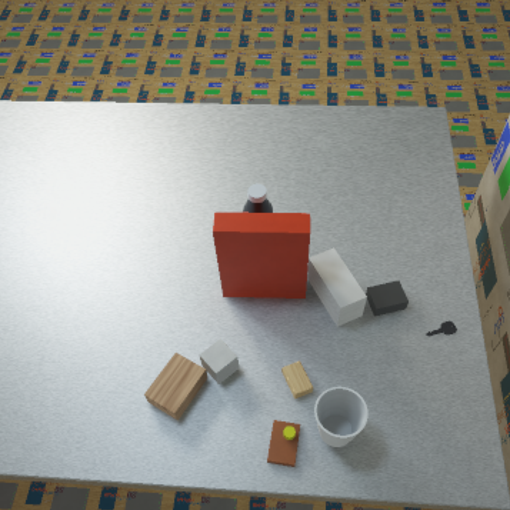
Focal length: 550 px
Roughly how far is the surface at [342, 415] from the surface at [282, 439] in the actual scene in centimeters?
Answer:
9.9 centimetres.
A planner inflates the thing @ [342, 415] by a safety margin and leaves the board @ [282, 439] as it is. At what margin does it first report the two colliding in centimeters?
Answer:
2.7 centimetres.
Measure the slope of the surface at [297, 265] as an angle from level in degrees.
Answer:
90 deg.
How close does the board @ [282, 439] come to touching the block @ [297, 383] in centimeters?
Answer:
4.1 centimetres.
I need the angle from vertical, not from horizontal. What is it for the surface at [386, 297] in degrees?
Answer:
89 deg.
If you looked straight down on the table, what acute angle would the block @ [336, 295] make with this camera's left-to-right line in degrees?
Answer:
66 deg.
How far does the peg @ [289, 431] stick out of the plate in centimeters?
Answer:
1.2 centimetres.
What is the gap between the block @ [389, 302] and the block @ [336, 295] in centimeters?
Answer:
1.9 centimetres.
